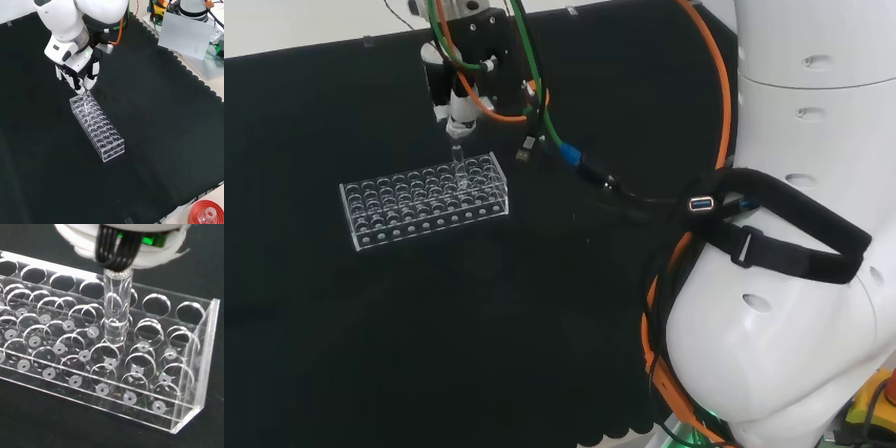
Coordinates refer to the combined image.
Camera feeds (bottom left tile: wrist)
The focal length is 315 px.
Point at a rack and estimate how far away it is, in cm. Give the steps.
Pixel: (76, 354)
Edges: (40, 389), (78, 269)
Apparent size = √((78 - 40)² + (389 - 269)²) = 126 px
True size ≈ 10.5 cm
Depth = focal length × true size / apparent size = 315 × 10.5 / 126 = 26.2 cm
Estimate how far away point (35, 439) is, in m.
0.247
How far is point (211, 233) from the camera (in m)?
0.357
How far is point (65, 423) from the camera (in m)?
0.253
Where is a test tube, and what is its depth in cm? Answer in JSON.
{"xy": [117, 313], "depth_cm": 19.8}
